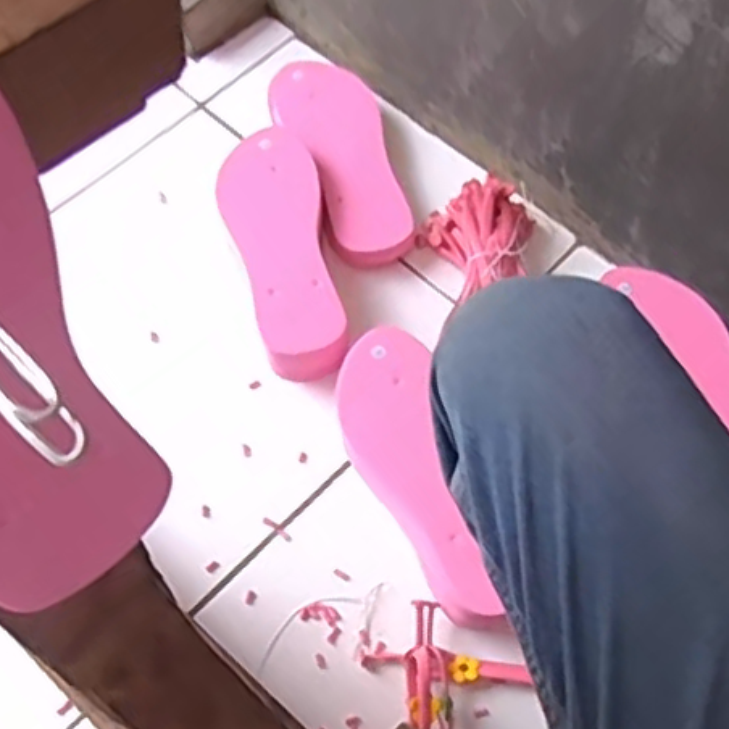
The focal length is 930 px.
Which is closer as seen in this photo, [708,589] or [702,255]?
[708,589]

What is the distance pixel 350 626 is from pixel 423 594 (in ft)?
0.20

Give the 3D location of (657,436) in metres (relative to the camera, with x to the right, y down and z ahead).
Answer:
(0.127, 0.031, 0.398)

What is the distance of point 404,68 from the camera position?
3.032 feet

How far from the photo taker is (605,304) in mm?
433

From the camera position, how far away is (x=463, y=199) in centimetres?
84.6

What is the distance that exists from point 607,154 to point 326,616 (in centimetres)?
45.5

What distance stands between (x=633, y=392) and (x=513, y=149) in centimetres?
52.7

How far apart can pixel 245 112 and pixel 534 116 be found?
30.9cm

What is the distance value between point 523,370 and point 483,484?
0.06 m

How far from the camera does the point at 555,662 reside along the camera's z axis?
1.348 ft

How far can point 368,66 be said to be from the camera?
3.173 ft

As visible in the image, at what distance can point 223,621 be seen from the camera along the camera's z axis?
709 mm

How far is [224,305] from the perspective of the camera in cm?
84.6

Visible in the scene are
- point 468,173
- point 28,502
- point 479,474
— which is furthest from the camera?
point 468,173

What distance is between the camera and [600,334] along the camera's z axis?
41.7 centimetres

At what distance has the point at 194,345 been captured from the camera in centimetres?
83.1

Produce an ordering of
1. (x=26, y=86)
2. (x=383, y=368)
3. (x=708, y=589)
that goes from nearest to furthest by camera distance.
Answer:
1. (x=26, y=86)
2. (x=708, y=589)
3. (x=383, y=368)

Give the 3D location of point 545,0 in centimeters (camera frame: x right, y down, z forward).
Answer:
(14.4, -28.7, 74.8)

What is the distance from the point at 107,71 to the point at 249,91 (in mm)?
779

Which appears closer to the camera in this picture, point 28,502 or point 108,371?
point 28,502

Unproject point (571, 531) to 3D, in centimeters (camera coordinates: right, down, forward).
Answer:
(9.1, 7.3, 40.0)

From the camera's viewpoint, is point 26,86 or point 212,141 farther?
point 212,141
